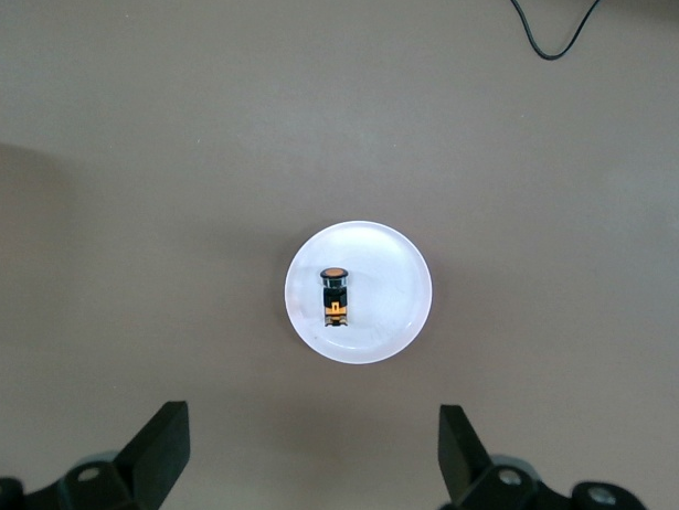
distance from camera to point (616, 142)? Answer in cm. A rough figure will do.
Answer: 52
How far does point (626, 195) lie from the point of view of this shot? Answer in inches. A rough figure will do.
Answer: 21
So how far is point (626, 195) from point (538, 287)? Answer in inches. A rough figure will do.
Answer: 6
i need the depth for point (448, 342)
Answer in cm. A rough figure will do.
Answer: 56
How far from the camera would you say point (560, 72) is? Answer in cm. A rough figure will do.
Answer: 51
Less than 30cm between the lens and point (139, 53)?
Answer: no
